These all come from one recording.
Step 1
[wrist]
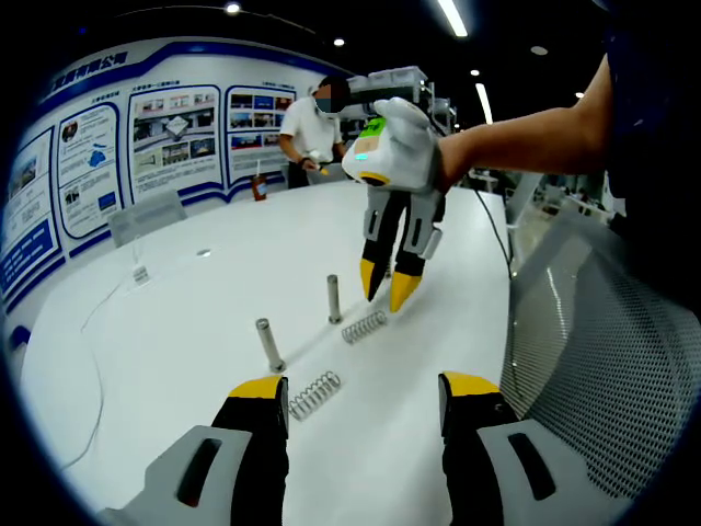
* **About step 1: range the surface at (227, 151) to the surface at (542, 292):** 2.5 meters
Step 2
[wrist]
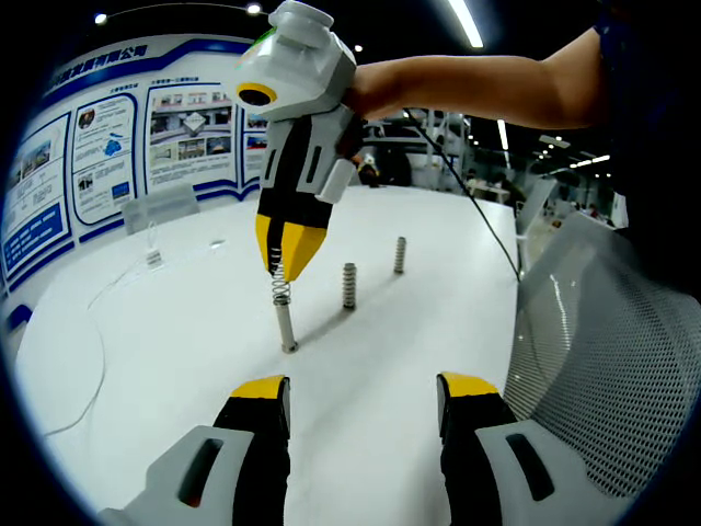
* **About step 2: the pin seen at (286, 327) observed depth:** 0.2 meters
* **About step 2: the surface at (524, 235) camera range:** 0.9 meters
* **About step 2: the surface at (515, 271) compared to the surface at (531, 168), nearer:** the surface at (515, 271)
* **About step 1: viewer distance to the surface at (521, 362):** 0.2 meters
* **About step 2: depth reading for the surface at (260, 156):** 2.1 meters
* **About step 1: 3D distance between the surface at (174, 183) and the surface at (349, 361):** 2.2 meters
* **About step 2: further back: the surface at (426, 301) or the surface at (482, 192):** the surface at (482, 192)
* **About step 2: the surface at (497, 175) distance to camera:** 3.5 meters
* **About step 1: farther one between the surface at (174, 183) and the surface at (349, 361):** the surface at (174, 183)
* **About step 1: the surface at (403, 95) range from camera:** 2.1 meters
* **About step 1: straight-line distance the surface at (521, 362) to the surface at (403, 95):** 2.9 meters
